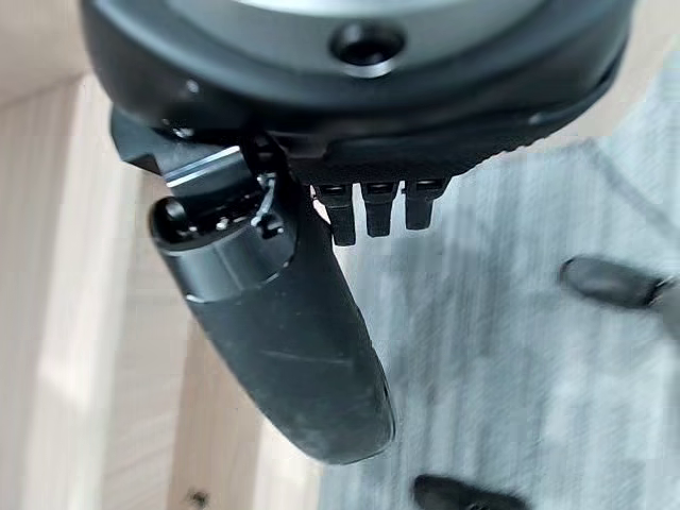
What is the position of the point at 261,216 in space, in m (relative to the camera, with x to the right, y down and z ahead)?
(-0.015, -0.010, 0.063)

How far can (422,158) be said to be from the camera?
6.6 centimetres

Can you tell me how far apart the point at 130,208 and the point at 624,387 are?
681 mm

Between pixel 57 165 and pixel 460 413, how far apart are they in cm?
64.9

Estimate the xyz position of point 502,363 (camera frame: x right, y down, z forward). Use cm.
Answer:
(27.6, 16.7, 54.6)

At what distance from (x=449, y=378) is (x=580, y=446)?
0.681 feet

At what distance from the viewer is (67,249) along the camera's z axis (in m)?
0.290

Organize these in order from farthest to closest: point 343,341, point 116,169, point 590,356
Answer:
point 590,356 → point 116,169 → point 343,341

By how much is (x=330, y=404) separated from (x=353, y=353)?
1.6 cm

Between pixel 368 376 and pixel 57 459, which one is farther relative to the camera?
pixel 57 459

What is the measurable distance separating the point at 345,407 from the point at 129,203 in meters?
0.273

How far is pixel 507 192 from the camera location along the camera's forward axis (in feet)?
1.828

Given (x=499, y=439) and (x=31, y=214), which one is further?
(x=499, y=439)

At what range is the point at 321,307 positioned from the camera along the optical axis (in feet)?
0.254

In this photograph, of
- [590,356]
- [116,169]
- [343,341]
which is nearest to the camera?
[343,341]

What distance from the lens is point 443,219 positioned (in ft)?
1.962

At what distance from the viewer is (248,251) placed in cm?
6.3

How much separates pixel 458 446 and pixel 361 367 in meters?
0.592

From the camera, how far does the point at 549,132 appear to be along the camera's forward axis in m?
0.060

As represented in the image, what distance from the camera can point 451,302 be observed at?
0.584 m

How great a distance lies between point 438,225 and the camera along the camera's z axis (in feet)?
1.969

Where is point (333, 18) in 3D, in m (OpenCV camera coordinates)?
(-0.001, -0.032, 0.042)
